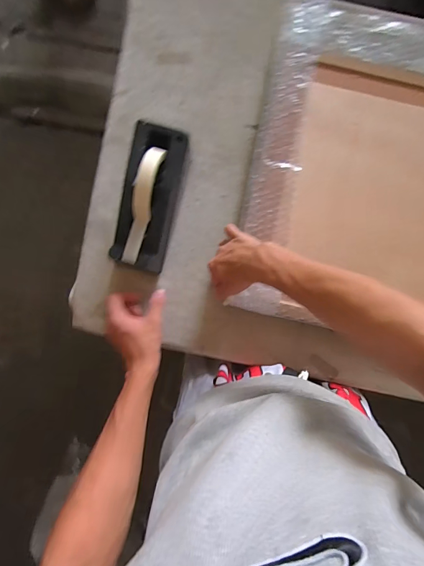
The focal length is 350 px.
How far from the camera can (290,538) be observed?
0.205m

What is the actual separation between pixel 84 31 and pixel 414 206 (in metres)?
1.411

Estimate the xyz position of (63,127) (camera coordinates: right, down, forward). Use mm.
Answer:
(-559, -587, 1311)

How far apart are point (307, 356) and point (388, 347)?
28.9cm

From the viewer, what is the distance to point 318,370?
0.577m

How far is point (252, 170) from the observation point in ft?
1.781

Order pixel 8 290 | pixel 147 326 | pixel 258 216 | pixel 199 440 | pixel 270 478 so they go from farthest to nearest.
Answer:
pixel 8 290
pixel 258 216
pixel 147 326
pixel 199 440
pixel 270 478

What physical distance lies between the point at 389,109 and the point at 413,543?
57.1 centimetres

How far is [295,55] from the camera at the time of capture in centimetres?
53.5

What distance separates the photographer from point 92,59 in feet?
4.647

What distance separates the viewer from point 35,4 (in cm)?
126.0

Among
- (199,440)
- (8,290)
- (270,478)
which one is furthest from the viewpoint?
(8,290)

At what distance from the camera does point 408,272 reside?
1.989ft

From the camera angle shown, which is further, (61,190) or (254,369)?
(61,190)

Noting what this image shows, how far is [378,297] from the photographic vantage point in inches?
12.12

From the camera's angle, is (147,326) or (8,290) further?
(8,290)

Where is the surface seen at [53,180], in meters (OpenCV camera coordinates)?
(-0.632, -0.408, 1.390)

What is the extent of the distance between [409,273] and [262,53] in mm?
440

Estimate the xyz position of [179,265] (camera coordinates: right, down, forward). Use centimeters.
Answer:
(-5.2, -2.9, 56.6)

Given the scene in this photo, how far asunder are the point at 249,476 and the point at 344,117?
51.4cm

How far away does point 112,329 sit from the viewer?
474 millimetres

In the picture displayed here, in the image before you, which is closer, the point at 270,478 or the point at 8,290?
the point at 270,478

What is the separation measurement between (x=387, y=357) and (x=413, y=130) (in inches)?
16.96
